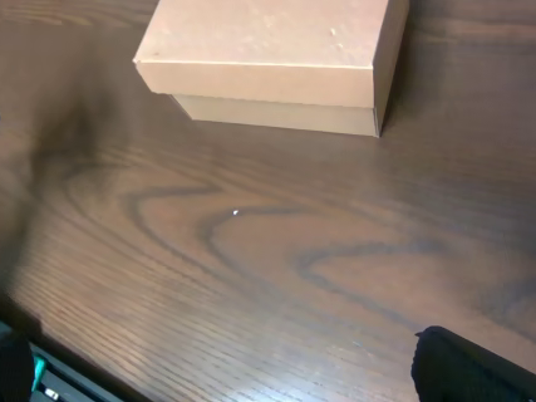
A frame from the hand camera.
what's the in-plane offset to the box at (268,54) from the tool tip's line
Answer in a sentence.
Answer:
Shift 3.4 cm right and 5.1 cm up.
With 20 cm more along my pointing direction, would I still be short of the box at (268,54)? (Y/N)
Answer:
Y
